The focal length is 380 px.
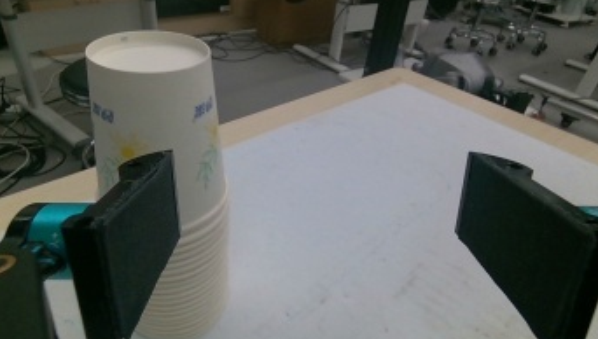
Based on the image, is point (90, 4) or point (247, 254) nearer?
point (247, 254)

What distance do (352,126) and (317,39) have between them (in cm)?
239.6

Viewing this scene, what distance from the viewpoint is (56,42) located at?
4.986 ft

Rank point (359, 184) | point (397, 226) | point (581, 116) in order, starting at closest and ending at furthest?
point (397, 226) < point (359, 184) < point (581, 116)

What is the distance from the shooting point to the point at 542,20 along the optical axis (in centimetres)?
413.9

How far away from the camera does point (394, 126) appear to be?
516 millimetres

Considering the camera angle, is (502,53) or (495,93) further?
(502,53)

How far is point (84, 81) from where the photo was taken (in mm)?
991

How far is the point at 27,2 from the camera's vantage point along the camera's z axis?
1.434m

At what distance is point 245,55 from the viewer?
7.982ft

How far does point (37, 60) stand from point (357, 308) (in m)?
2.431

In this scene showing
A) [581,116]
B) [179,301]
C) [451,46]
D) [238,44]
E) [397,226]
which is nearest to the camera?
[179,301]

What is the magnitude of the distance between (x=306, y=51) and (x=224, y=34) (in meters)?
0.664

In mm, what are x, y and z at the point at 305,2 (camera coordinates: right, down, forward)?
(38, -1102, 2501)

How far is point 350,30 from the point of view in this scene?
2.248 meters

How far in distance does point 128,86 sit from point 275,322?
18.9 cm

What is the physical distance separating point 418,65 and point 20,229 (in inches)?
95.19

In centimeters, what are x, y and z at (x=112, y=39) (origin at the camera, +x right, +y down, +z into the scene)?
(-8.5, -5.9, 16.9)

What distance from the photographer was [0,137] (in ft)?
4.743

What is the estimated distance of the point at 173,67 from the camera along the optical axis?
0.506ft

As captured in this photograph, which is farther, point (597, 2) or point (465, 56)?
point (597, 2)

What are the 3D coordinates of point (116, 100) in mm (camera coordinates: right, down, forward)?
(-75, -28, 152)

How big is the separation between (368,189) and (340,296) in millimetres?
139
